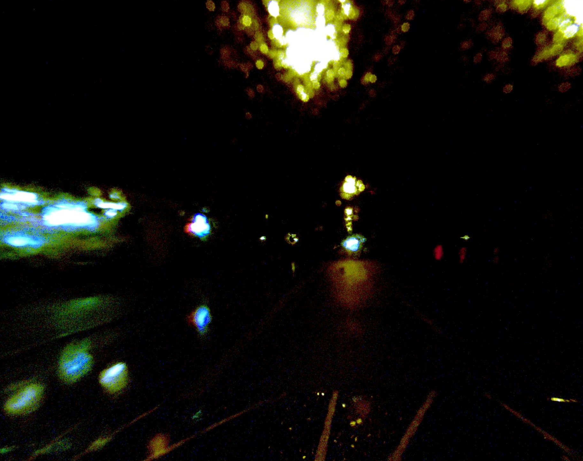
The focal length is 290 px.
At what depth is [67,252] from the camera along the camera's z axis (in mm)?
11567

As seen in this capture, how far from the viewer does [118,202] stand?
11002 millimetres

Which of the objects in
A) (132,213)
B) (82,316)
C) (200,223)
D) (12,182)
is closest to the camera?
(82,316)

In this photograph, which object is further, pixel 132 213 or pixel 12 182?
pixel 132 213

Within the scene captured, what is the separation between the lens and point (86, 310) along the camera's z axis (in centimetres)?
817

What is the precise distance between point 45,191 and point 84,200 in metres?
0.87

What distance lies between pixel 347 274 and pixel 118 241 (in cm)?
986

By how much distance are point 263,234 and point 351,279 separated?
2848cm

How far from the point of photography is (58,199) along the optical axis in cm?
1008

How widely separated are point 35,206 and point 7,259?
195 cm

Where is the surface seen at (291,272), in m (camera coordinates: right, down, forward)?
(0.20, 2.44, 16.91)

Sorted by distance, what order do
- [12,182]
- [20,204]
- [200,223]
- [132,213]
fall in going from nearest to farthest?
1. [12,182]
2. [20,204]
3. [132,213]
4. [200,223]

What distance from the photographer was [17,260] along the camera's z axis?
1097cm

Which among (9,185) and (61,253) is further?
(61,253)

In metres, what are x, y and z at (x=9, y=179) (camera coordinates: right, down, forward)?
(-7.71, -1.40, 9.65)

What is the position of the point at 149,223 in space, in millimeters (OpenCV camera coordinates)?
(-6504, -284, 15205)

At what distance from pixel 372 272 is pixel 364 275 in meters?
1.11

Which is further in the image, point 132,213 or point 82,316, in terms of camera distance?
point 132,213

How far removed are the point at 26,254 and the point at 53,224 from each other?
130 centimetres

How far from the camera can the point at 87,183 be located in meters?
9.98

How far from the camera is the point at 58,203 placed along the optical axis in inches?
442

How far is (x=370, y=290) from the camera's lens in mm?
8486

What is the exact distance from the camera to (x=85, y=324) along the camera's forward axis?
6.96 m
